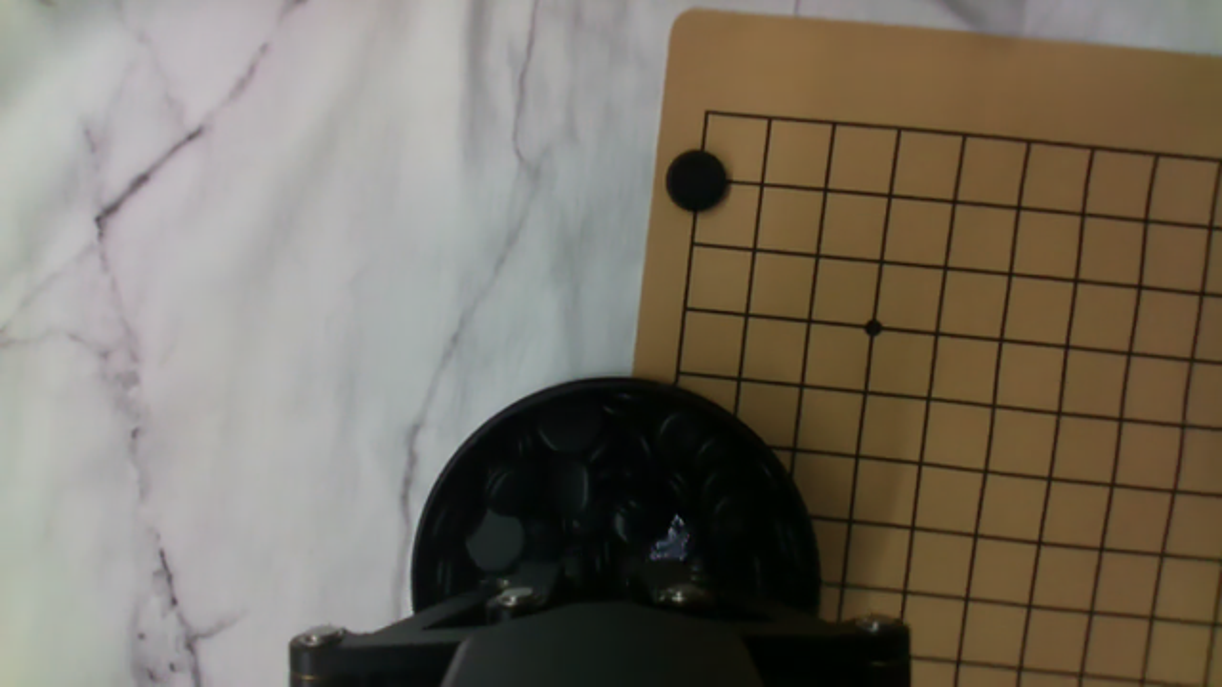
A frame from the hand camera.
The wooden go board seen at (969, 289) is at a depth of 30.7cm.
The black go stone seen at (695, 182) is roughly 2.2cm across.
